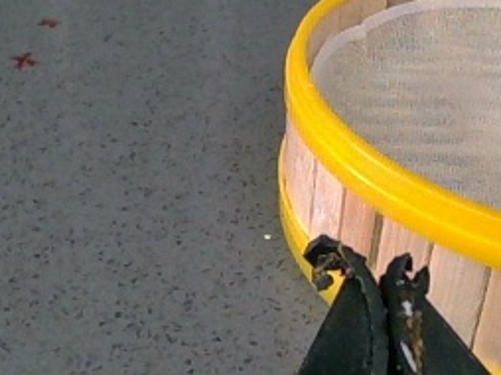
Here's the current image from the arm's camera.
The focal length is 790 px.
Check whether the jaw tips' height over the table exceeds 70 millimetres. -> Yes
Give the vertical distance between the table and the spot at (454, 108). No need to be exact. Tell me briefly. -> The spot at (454, 108) is 29 millimetres above the table.
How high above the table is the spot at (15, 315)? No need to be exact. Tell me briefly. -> The spot at (15, 315) is 0 millimetres above the table.
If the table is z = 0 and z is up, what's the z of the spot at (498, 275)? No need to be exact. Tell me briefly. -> Measured up from the table, the spot at (498, 275) is at 50 millimetres.
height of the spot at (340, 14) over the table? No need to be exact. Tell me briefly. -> Relative to the table, the height of the spot at (340, 14) is 59 millimetres.
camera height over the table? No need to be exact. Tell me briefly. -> The camera is 194 millimetres above the table.
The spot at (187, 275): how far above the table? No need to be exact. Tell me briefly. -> Relative to the table, the height of the spot at (187, 275) is 0 millimetres.
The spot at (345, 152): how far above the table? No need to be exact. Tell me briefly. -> Measured up from the table, the spot at (345, 152) is at 64 millimetres.
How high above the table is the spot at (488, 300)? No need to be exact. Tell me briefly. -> The spot at (488, 300) is 40 millimetres above the table.
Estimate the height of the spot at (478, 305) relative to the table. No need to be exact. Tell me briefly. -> Relative to the table, the height of the spot at (478, 305) is 37 millimetres.
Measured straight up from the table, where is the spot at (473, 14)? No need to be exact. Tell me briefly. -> The spot at (473, 14) is 45 millimetres above the table.
